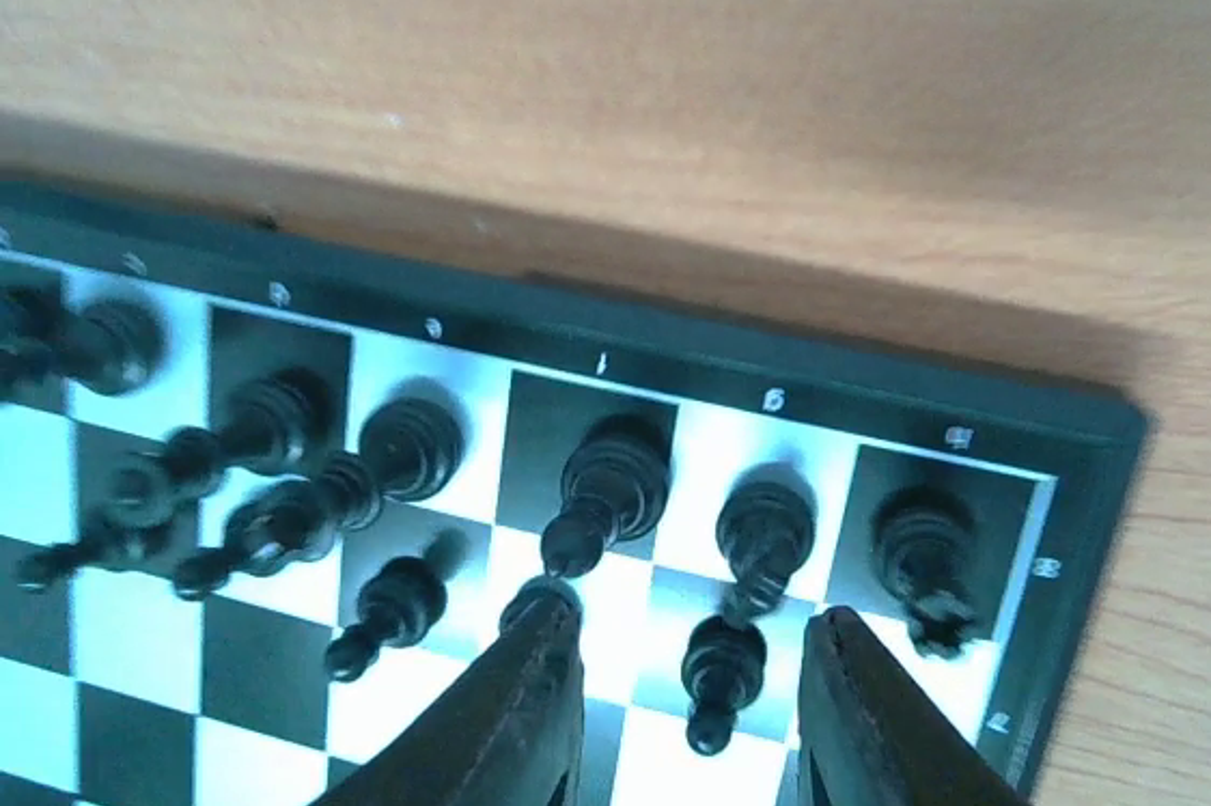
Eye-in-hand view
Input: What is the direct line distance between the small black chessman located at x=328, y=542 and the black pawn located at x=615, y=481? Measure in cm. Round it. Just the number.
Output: 5
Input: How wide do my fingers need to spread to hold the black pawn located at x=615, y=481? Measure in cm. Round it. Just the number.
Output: 2
